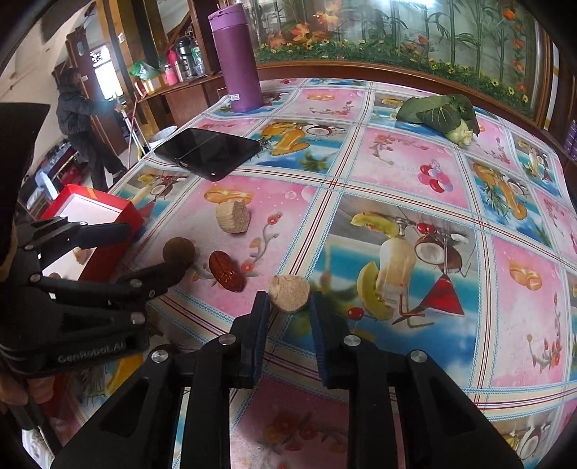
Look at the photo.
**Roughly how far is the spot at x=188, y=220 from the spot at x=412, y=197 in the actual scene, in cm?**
20.2 cm

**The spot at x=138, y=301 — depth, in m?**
0.093 m

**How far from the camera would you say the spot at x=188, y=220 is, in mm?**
189 mm

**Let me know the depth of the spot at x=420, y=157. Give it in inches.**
8.2 in

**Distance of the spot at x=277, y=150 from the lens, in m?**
0.242 m

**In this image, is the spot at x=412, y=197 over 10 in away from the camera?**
No

